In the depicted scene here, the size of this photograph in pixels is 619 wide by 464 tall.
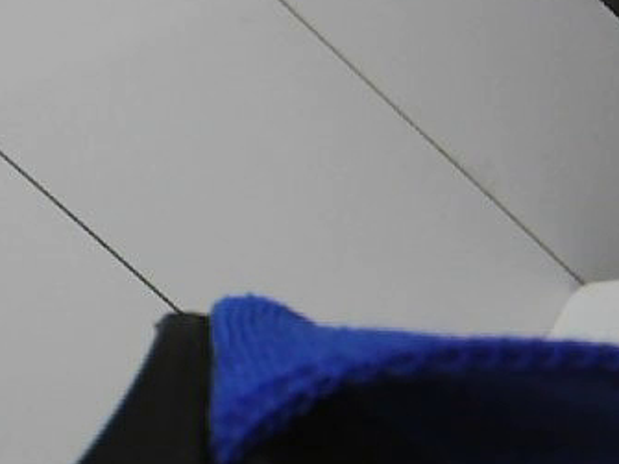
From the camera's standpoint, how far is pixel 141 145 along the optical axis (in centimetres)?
107.8

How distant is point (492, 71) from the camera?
1266mm

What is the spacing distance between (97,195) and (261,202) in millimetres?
204

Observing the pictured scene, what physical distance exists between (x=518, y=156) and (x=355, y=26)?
28.1 centimetres

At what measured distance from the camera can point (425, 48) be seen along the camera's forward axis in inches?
48.55

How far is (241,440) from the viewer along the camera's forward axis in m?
0.089

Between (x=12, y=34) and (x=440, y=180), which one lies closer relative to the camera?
(x=12, y=34)

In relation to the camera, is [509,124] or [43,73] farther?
[509,124]

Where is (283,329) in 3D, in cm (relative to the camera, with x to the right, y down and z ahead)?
(-0.3, 1.2, 11.3)

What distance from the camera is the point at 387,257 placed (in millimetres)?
1185

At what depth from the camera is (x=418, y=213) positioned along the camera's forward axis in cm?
120.5

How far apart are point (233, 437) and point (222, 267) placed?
1021 millimetres

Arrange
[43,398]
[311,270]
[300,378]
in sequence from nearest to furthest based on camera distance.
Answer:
[300,378] → [43,398] → [311,270]

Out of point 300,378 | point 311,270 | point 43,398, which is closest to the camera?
point 300,378

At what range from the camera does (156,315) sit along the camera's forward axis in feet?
3.508

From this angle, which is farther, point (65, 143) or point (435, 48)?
point (435, 48)

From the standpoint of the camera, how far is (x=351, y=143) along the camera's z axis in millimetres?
1181

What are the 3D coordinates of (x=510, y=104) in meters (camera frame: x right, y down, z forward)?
(0.272, -0.175, 1.269)

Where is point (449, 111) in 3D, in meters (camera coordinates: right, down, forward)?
(0.186, -0.161, 1.233)

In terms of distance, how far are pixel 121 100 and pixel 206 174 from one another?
0.137 meters

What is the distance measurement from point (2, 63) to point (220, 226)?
32.4 centimetres

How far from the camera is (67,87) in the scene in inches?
41.32

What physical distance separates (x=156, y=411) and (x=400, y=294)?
1.105 m
